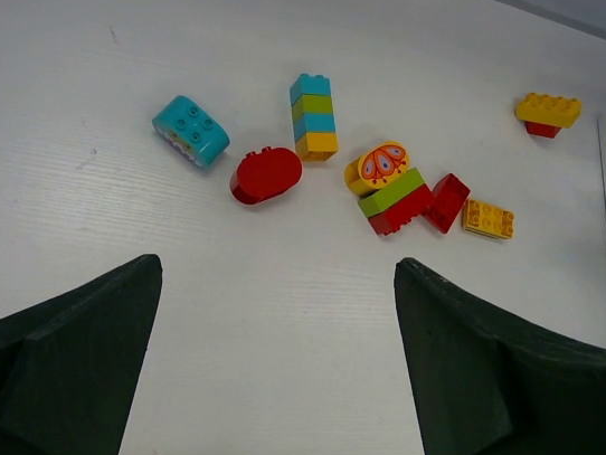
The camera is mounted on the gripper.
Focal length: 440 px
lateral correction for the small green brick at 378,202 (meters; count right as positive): 0.089
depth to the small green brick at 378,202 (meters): 0.422
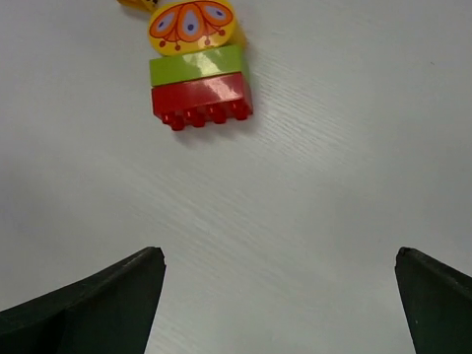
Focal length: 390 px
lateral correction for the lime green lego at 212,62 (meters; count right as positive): -0.044
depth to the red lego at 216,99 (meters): 0.255
